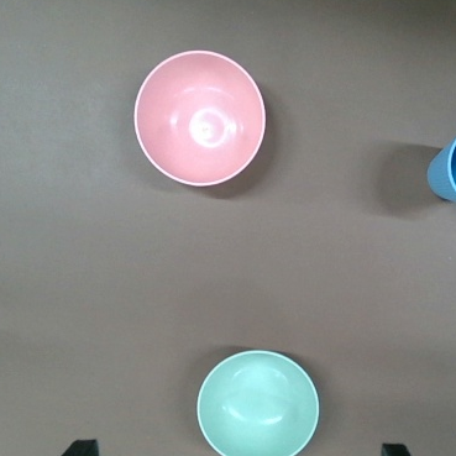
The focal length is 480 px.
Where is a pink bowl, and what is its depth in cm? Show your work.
Location: (200, 108)
Edge pixels: (200, 51), (200, 185)
Size in the image = 185 - 51 = 134 px
Real size: about 13.8 cm
Depth = focal length * real size / size in the image = 480 * 13.8 / 134 = 49.4 cm
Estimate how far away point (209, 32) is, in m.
0.537
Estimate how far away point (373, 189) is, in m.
0.556
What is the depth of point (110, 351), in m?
0.578
